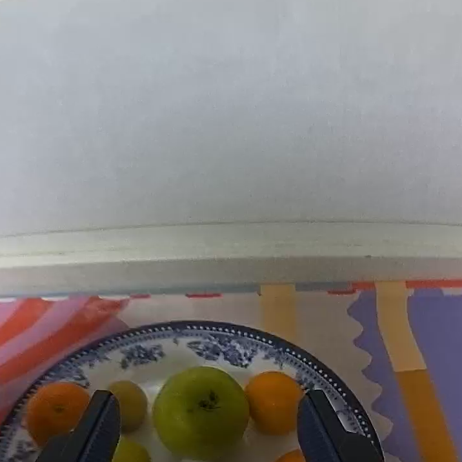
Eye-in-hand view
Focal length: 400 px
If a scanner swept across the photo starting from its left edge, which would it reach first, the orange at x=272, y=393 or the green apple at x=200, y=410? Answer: The green apple
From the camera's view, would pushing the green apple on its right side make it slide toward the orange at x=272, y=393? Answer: No
